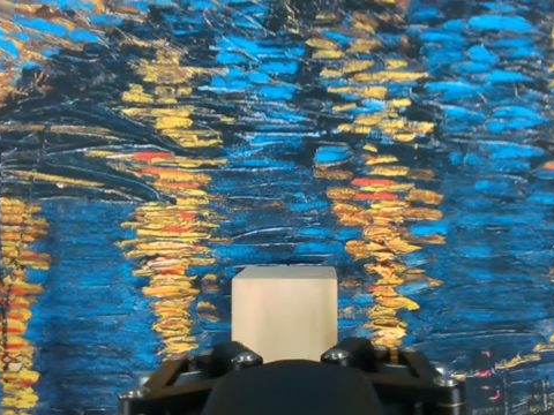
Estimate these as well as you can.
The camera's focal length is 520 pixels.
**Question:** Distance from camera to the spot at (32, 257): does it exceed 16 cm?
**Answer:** Yes

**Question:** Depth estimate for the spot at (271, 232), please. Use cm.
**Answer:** 34.5

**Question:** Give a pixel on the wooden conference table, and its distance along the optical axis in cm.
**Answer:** Wooden conference table not found

